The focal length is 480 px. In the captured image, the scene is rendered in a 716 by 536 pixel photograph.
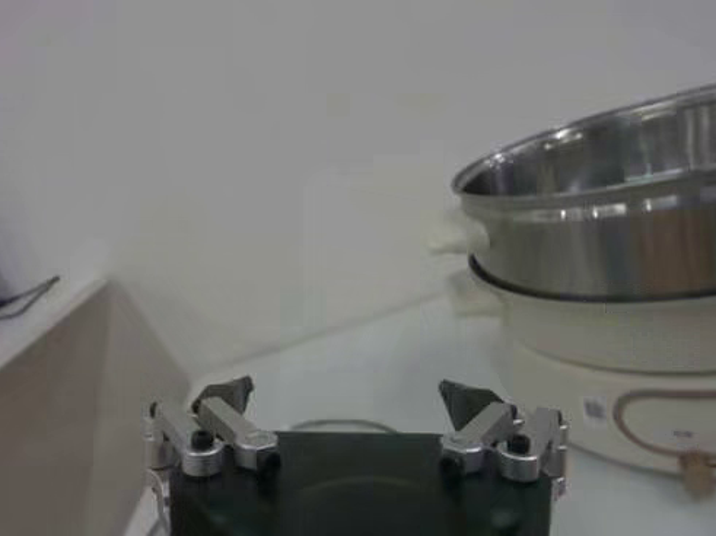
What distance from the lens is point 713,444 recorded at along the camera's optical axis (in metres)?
0.327

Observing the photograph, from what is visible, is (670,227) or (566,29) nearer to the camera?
(670,227)

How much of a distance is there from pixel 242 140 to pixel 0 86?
13.20 inches

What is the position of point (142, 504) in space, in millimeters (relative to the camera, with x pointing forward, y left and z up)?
(507, 237, -259)

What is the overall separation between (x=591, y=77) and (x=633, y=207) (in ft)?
1.552

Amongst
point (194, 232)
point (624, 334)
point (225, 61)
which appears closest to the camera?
point (624, 334)

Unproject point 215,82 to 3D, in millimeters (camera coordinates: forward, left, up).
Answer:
(642, 196, 253)

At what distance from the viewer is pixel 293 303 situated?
0.743 metres

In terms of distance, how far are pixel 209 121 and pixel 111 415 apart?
510 mm

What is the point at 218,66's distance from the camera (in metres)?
0.636

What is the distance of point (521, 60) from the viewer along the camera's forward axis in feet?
2.178

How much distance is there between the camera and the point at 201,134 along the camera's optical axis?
660 mm

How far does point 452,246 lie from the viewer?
1.274 ft

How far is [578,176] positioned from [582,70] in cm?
24.6

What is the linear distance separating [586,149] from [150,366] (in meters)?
0.684

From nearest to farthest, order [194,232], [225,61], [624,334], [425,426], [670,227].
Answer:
[670,227] → [624,334] → [425,426] → [225,61] → [194,232]

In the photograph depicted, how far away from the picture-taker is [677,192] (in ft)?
0.913

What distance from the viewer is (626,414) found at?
0.354 meters

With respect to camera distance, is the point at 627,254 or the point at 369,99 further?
the point at 369,99

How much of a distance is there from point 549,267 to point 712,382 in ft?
0.391

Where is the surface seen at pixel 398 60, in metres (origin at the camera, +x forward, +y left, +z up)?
(0.653, -0.054, 0.281)

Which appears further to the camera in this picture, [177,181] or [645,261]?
[177,181]

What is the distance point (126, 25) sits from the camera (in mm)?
612
